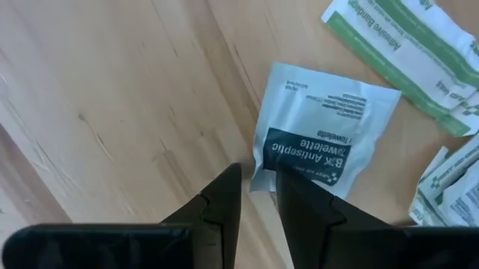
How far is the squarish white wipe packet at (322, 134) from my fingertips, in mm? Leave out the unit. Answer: 32
